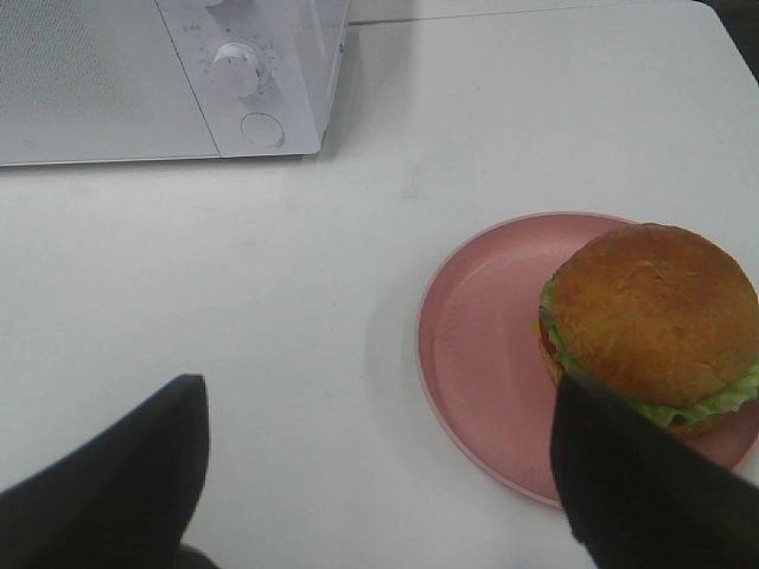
Suppose the glossy orange-brown burger gets bumped leftward in the photo. Does that move it toward the centre?
A: yes
B: no
A
Would pushing the glossy orange-brown burger toward the gripper mean moving it leftward in the camera's view?
A: yes
B: no
A
